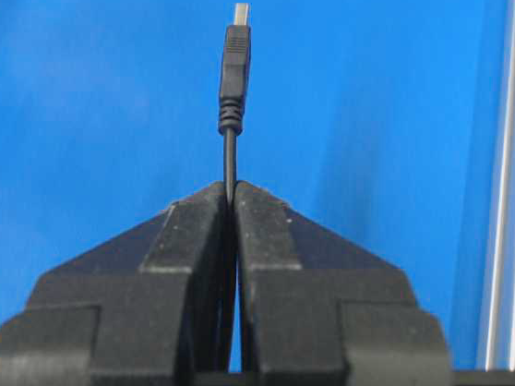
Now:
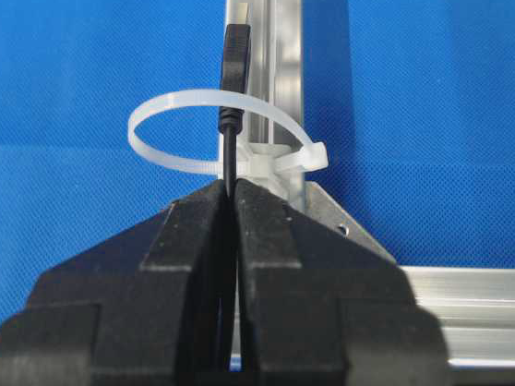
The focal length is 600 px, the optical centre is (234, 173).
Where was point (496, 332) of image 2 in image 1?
out of view
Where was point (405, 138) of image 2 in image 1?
out of view
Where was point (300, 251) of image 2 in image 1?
on the gripper
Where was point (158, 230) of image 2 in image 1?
on the gripper
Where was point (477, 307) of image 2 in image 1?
out of view
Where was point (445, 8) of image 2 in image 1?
out of view
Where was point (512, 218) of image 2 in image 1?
out of view
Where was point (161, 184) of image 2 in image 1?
out of view
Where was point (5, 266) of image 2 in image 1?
out of view
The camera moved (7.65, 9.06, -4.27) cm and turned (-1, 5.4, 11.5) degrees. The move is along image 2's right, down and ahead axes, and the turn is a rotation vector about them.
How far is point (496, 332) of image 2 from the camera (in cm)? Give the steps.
Same point in image 1: out of view, so can't triangulate
Estimated depth ≈ 17.9 cm
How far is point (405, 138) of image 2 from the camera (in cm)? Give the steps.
Same point in image 1: out of view, so can't triangulate
Estimated depth ≈ 23.9 cm
